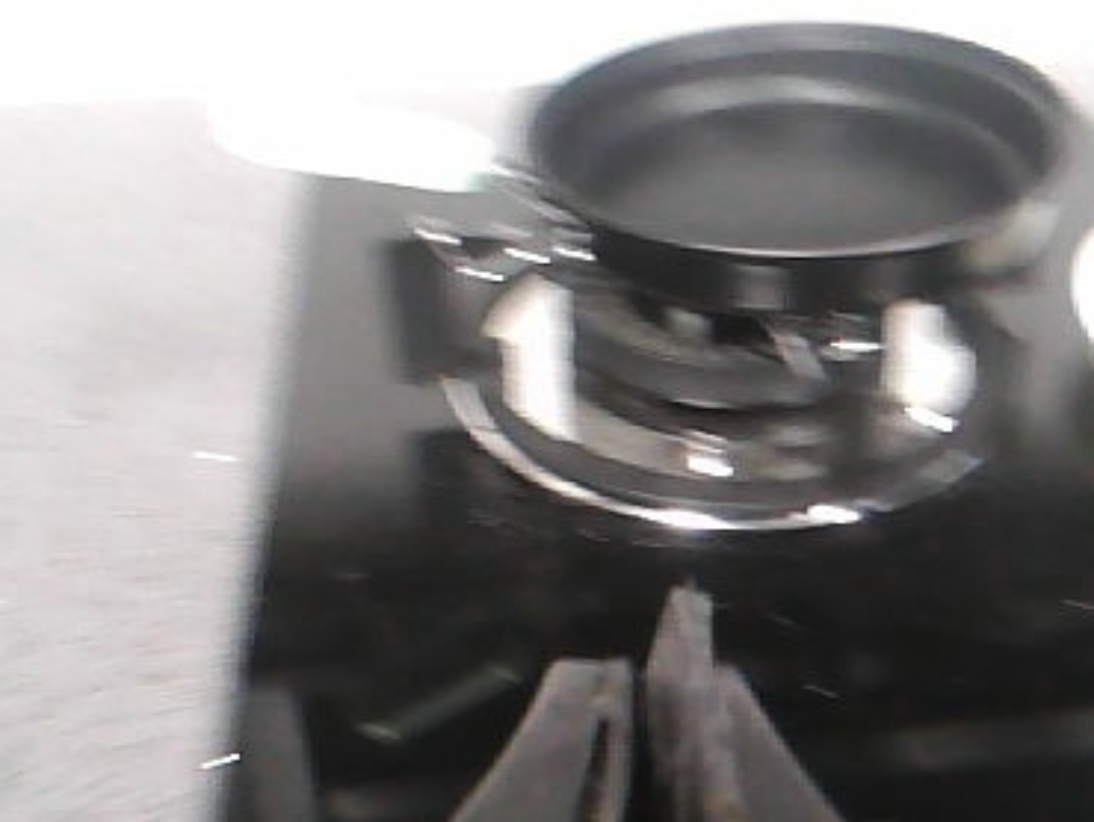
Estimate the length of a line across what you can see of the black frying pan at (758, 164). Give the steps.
True size ≈ 15.0 cm
Edge pixels: (530, 168), (1057, 168)
Size in pixels = 1057 - 530 = 527 px
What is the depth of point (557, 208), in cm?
39.5
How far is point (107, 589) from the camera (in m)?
0.398
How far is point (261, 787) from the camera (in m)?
0.337
